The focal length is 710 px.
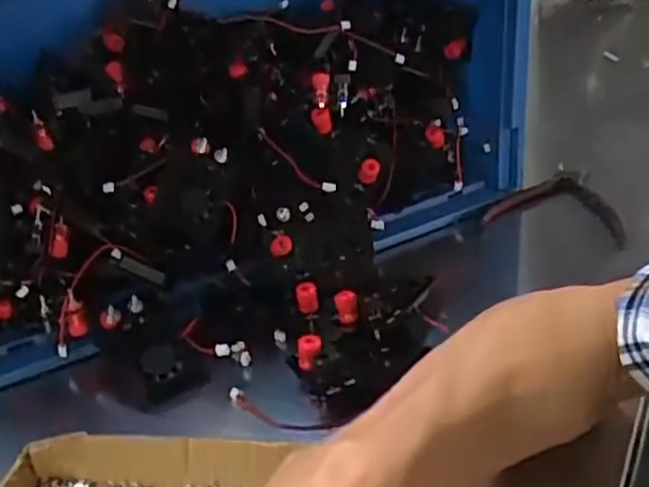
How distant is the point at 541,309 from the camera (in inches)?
15.39

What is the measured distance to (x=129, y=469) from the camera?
41.6 centimetres

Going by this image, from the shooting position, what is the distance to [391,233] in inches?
25.18

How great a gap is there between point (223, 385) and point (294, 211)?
174mm

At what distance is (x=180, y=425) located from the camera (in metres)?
0.478

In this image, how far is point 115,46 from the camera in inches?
25.52

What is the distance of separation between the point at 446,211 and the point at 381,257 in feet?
0.265

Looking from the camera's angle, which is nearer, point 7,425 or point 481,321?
point 481,321

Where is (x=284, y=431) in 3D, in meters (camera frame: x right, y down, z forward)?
(-0.026, 0.121, 0.455)

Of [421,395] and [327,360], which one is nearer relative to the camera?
[421,395]

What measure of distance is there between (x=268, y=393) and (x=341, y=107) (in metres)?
0.258

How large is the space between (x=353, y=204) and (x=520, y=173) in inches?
7.09

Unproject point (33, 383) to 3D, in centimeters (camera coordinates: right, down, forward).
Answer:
(-21.9, 10.6, 53.2)

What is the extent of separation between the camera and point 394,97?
651 millimetres

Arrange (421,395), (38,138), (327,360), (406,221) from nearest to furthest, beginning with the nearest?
(421,395), (327,360), (38,138), (406,221)

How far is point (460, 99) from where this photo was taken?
0.670 meters

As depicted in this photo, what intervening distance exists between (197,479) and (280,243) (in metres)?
0.213

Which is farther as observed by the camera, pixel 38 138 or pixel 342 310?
pixel 38 138

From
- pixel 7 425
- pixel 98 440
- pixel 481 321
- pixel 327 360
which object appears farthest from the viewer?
pixel 7 425

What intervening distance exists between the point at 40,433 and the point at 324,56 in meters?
0.401

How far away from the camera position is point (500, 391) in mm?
322

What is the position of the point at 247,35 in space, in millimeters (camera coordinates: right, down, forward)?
(-66, -178, 610)

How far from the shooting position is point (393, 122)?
25.89 inches
